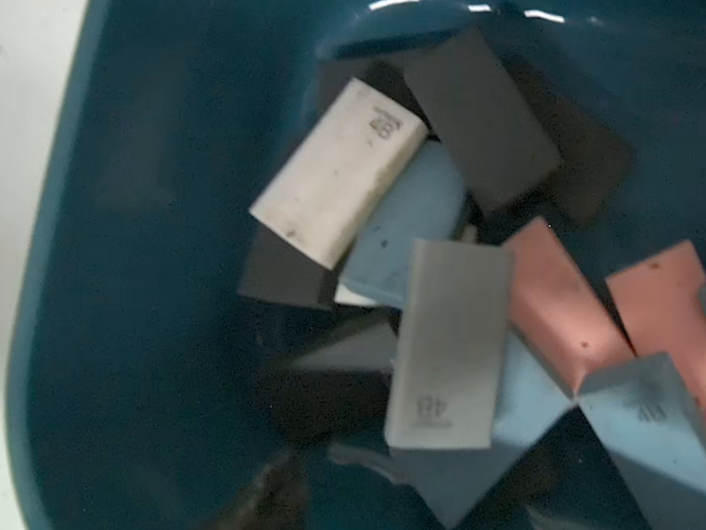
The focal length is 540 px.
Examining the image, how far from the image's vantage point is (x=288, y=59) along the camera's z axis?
172 millimetres

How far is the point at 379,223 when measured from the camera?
153 mm

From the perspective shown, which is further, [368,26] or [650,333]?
[368,26]

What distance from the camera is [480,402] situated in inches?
5.20

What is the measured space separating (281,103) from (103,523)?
10.5 cm

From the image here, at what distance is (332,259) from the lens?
0.502 ft

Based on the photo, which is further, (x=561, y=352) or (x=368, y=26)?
(x=368, y=26)

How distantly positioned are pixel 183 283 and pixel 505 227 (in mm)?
88

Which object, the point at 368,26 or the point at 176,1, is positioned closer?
the point at 176,1

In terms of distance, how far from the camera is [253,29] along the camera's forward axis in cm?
15.9

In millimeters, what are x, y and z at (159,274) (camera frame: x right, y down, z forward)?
(-46, 1, 162)

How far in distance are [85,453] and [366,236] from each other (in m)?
0.074

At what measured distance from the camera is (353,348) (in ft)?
0.533

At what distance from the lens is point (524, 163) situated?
0.133m

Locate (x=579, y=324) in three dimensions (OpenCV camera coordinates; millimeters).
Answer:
(61, 16, 139)

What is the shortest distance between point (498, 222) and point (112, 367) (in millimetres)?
100

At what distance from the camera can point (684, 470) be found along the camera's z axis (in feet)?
0.391

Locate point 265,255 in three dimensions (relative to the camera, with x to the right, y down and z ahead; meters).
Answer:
(-0.022, -0.003, 0.166)

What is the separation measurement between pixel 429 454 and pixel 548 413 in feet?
0.109

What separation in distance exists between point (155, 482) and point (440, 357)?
7.4 cm

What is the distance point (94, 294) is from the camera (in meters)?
0.150
